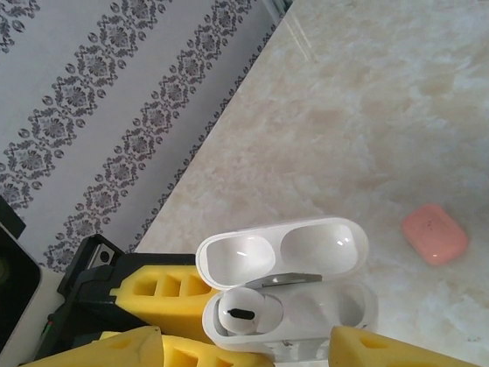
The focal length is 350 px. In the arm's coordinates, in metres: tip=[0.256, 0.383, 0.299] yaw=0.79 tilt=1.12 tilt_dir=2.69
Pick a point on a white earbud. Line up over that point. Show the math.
White earbud: at (248, 312)
Spot straight below the gripper: (289, 357)
Gap right in the image ~ -0.008 m
Gap up in the image ~ 0.013 m
Image right, in the arm's axes = (cos(yaw), sin(yaw)) = (cos(0.79), sin(0.79)) = (0.704, 0.710)
Image up, in the arm's axes = (-sin(yaw), cos(yaw)) = (-0.710, 0.704)
Move = gap right * image right + gap up * image up = -0.008 * (0.704, 0.710) + 0.013 * (-0.710, 0.704) = (-0.015, 0.003) m
Target = tip + move = (0.256, 0.383) + (-0.015, 0.003) = (0.241, 0.386) m
Distance to move = sqrt((-0.015)**2 + 0.003**2) = 0.015 m
Lined up before the move (within 0.02 m)? 0.015 < 0.02, so yes
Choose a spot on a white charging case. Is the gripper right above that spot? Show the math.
White charging case: at (328, 248)
Spot straight below the gripper: (289, 357)
Gap right in the image ~ 0.019 m
Gap up in the image ~ 0.032 m
Image right, in the arm's axes = (cos(yaw), sin(yaw)) = (cos(0.79), sin(0.79)) = (0.704, 0.710)
Image up, in the arm's axes = (-sin(yaw), cos(yaw)) = (-0.710, 0.704)
Move = gap right * image right + gap up * image up = 0.019 * (0.704, 0.710) + 0.032 * (-0.710, 0.704) = (-0.009, 0.036) m
Target = tip + move = (0.256, 0.383) + (-0.009, 0.036) = (0.247, 0.419) m
Distance to move = sqrt((-0.009)**2 + 0.036**2) = 0.037 m
Lined up (within 0.02 m)? 0.037 >= 0.02, so no
